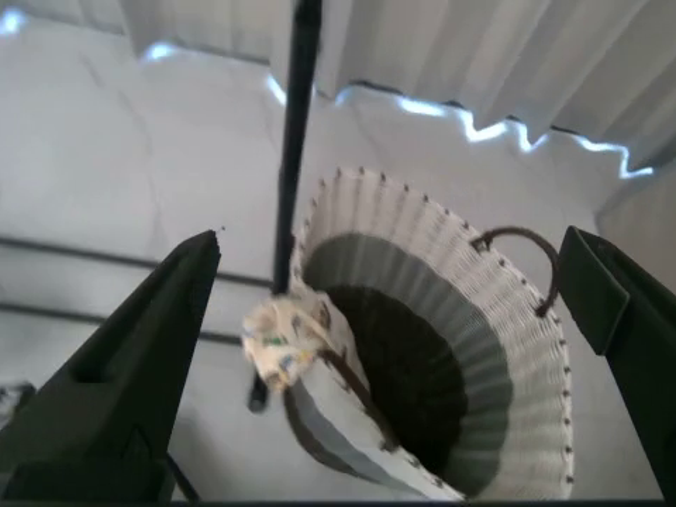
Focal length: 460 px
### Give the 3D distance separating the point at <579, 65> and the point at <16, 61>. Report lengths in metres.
1.53

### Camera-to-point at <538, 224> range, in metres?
1.30

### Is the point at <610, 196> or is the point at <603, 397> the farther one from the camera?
point at <610, 196>

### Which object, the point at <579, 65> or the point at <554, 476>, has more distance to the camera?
point at <579, 65>

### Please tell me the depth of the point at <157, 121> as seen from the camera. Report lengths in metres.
1.23

